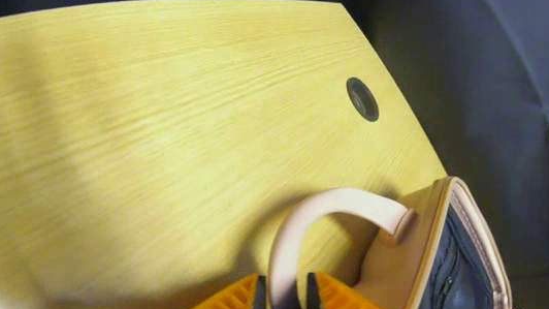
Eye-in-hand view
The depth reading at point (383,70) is 40 centimeters.
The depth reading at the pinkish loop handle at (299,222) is 15 centimeters.
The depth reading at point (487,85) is 34 centimeters.
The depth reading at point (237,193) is 16 centimeters.
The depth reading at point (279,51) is 24 centimeters.
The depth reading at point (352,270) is 19 centimeters.
